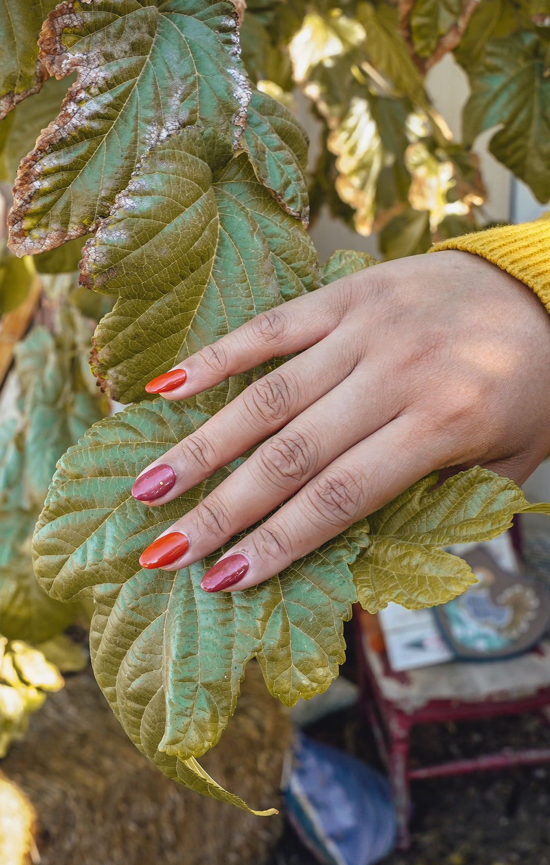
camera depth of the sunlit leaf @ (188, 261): 28.2 cm
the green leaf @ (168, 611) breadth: 9.8 cm
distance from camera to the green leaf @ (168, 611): 27.7 cm
